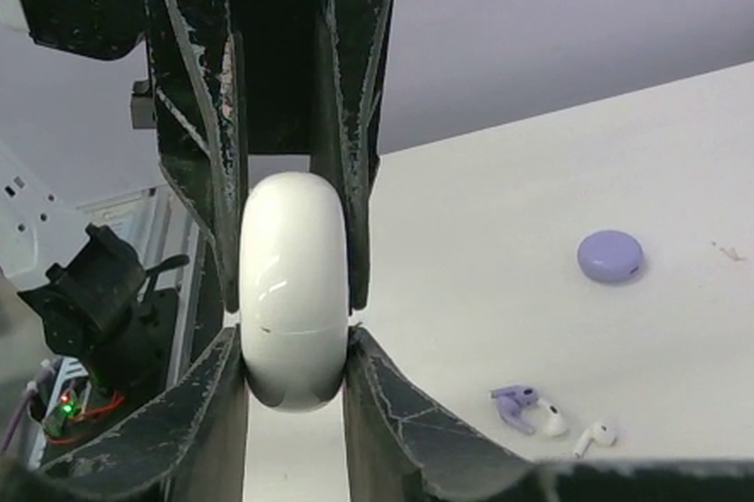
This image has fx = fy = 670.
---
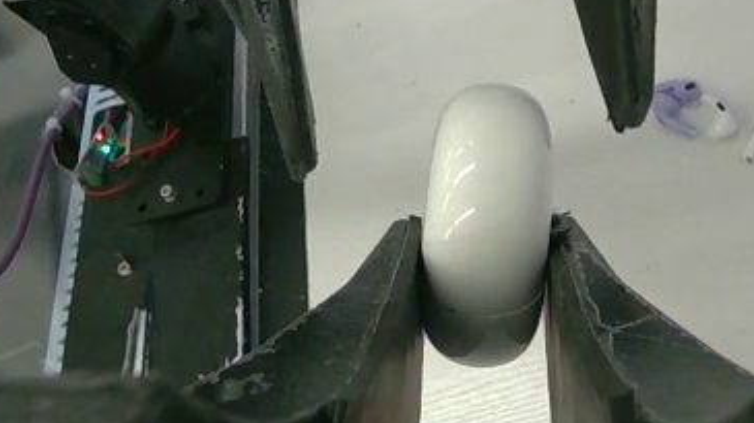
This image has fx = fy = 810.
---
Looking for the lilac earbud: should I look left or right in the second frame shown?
right

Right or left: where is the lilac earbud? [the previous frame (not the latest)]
right

